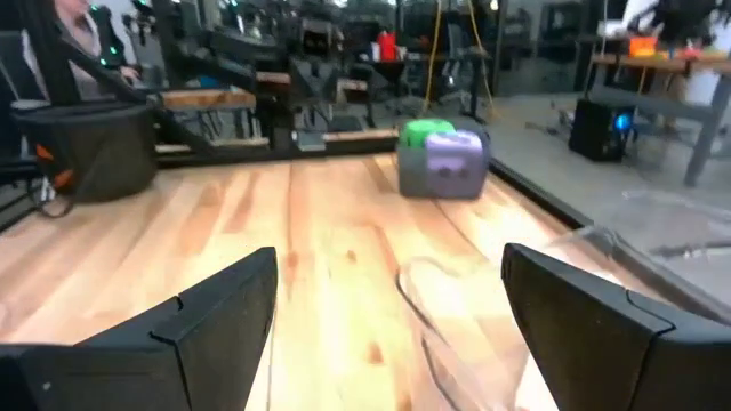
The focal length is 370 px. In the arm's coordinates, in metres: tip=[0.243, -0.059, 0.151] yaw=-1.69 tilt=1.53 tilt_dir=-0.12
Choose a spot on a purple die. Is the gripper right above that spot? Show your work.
Purple die: pixel (455, 152)
Spot straight below the gripper: below the image
Offset right in the image: about 0.118 m
Offset up in the image: about 0.420 m
Image right, in the arm's axes = (cos(yaw), sin(yaw)) = (cos(-1.69), sin(-1.69)) = (-0.119, -0.993)
Image up, in the arm's axes = (-sin(yaw), cos(yaw)) = (0.993, -0.119)
Move = offset right * image right + offset up * image up = 0.118 * (-0.119, -0.993) + 0.420 * (0.993, -0.119) = (0.403, -0.167) m
New position = tip + move = (0.243, -0.059) + (0.403, -0.167) = (0.646, -0.226) m
Distance to move = sqrt(0.403^2 + (-0.167)^2) = 0.436 m
Lined up (within 0.02 m)? 0.436 >= 0.02, so no
